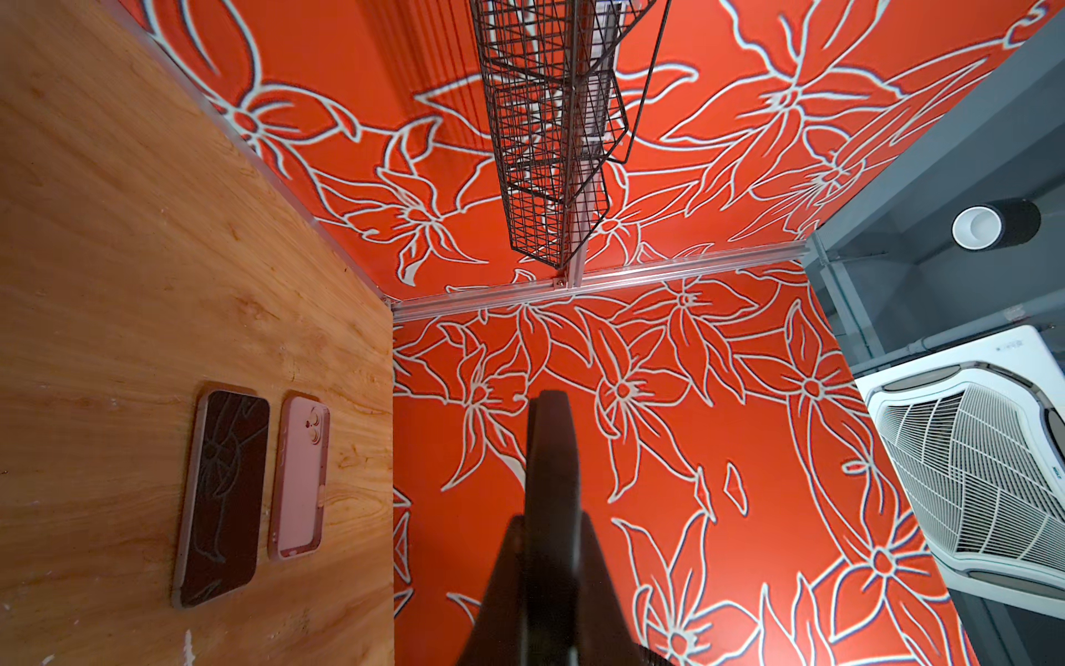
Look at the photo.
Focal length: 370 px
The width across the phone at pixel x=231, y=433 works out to 0.065 m.
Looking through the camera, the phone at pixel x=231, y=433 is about 0.318 m away.
